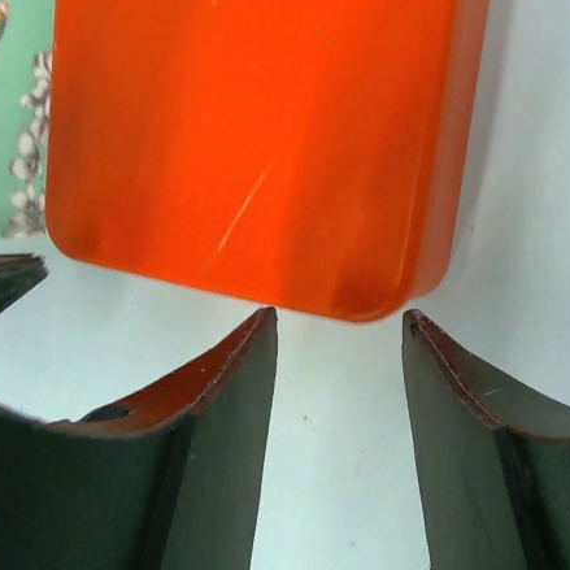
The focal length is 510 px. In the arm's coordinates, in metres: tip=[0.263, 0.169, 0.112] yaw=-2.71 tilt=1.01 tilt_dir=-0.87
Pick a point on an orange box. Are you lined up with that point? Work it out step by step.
Orange box: at (262, 103)
Where the gripper would land if it went straight down: (370, 315)
Offset right in the image ≈ -0.039 m
Offset up in the image ≈ 0.080 m
Image right, in the arm's axes = (cos(yaw), sin(yaw)) = (cos(-2.71), sin(-2.71)) = (-0.908, -0.418)
Image up, in the arm's axes = (-sin(yaw), cos(yaw)) = (0.418, -0.908)
Move = offset right × image right + offset up × image up = -0.039 × (-0.908, -0.418) + 0.080 × (0.418, -0.908) = (0.069, -0.056) m
New position = tip + move = (0.263, 0.169) + (0.069, -0.056) = (0.332, 0.113) m
Length of the move = √(0.069² + (-0.056)²) = 0.089 m
Lined up (within 0.02 m)? 0.089 ≥ 0.02, so no
